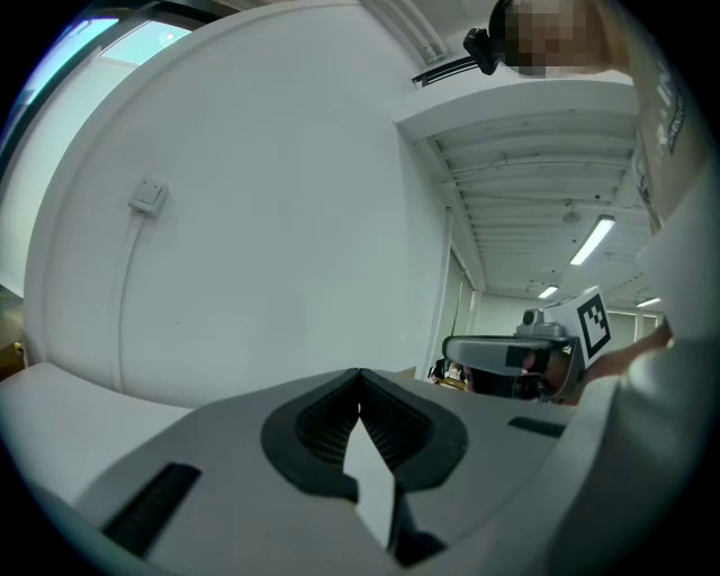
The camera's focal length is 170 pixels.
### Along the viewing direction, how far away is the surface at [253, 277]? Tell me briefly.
Approximately 0.44 m.

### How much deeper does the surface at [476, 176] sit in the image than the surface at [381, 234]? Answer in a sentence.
Depth difference is 0.46 m.

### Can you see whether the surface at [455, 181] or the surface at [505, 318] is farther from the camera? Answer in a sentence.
That would be the surface at [505, 318].

